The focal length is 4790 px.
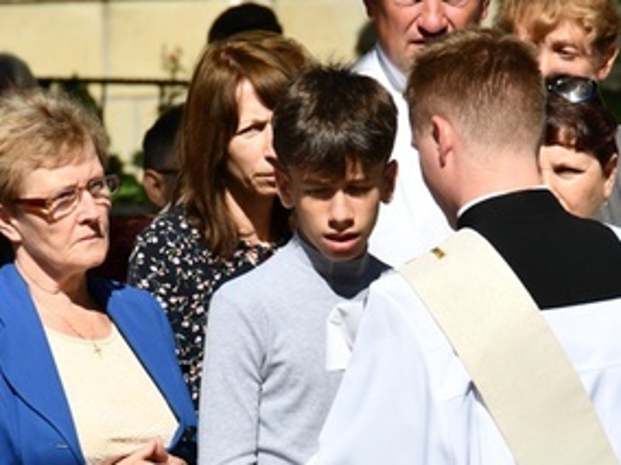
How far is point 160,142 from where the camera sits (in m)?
13.7

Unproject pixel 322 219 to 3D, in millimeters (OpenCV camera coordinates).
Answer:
(24, -26, 9425)

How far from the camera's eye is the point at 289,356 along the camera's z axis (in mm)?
9388

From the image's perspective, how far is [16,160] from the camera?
10049 mm

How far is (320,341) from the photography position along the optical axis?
30.9ft

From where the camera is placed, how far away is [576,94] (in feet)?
33.5

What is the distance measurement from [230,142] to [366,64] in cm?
149

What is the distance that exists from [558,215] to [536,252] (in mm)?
148

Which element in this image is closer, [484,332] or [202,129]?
[484,332]

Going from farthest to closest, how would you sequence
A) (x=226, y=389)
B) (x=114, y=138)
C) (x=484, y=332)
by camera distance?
1. (x=114, y=138)
2. (x=226, y=389)
3. (x=484, y=332)

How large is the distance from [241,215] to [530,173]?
254 cm

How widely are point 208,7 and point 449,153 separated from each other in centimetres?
2003

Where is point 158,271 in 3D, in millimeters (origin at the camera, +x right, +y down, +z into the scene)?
(-344, 89, 10847)

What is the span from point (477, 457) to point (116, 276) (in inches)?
256

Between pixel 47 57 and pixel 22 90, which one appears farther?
pixel 47 57

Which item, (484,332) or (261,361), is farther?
(261,361)

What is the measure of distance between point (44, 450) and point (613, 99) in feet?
40.4

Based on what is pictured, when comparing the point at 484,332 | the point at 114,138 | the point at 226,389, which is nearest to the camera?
the point at 484,332

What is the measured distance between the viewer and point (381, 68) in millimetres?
12011

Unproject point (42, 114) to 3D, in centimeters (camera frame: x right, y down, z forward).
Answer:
(-57, -25, 1024)

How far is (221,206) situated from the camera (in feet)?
35.4

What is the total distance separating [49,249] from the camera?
1008cm

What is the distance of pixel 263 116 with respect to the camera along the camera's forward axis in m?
10.8
